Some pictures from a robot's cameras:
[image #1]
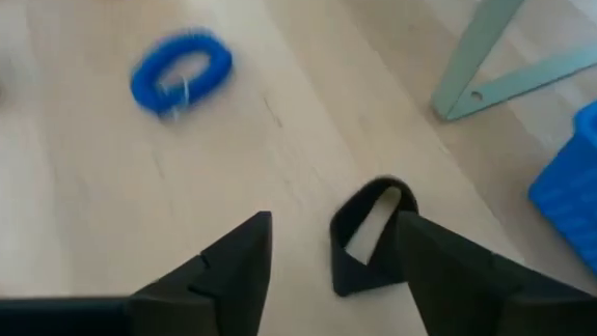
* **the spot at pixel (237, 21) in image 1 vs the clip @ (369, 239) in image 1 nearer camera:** the clip @ (369, 239) in image 1
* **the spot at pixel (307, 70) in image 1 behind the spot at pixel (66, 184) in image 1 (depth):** 3 cm
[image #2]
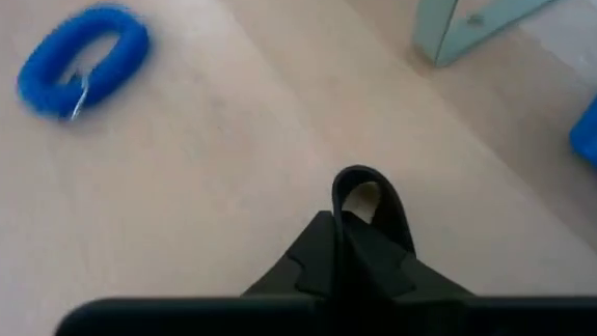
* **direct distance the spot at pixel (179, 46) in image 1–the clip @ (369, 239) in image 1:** 15 cm
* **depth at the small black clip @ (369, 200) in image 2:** 12 cm
